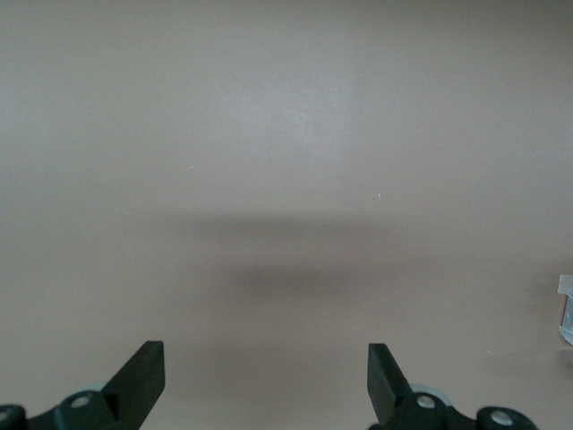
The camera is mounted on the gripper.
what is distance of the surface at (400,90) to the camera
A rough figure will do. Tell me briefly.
48 cm from the camera.
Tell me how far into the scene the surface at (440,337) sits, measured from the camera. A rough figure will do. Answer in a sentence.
That's 54 cm.
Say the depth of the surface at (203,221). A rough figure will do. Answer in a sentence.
I'd estimate 51 cm.
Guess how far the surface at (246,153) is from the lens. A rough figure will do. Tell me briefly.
50 cm from the camera.
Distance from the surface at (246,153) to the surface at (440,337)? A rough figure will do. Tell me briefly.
Straight line: 41 cm.
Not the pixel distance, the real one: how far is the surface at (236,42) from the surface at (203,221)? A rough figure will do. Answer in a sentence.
The distance is about 26 cm.
